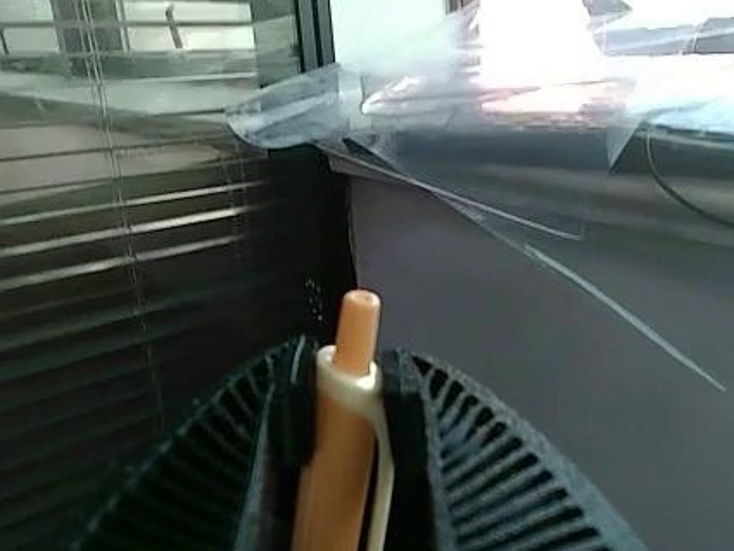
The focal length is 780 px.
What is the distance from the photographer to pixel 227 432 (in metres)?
0.108

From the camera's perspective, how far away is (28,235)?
534 mm

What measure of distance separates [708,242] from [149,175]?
37.9cm

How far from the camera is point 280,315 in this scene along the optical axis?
673 mm

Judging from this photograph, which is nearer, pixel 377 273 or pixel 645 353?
pixel 645 353

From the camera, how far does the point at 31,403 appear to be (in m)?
0.565

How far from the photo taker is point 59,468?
1.943 ft

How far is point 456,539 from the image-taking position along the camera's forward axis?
8.9 cm

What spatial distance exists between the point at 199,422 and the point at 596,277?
43.9cm

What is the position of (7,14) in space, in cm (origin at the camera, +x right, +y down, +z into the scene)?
(-22.6, -16.4, 49.1)

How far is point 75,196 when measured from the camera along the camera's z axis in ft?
1.789

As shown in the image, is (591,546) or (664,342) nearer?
(591,546)

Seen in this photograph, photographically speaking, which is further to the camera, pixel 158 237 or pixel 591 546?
pixel 158 237

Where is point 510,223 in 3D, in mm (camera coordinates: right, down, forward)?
(100, -36, 544)

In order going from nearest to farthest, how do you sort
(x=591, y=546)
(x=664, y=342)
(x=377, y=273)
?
1. (x=591, y=546)
2. (x=664, y=342)
3. (x=377, y=273)

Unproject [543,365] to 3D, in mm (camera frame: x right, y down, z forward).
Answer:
(132, 67, 590)

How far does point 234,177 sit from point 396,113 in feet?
0.513

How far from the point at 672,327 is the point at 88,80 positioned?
412 millimetres

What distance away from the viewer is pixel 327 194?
678 mm

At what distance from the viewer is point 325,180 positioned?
674mm

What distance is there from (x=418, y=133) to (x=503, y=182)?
2.62 inches

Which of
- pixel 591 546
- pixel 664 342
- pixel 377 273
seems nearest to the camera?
pixel 591 546

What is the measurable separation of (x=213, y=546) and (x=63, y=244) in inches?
19.71
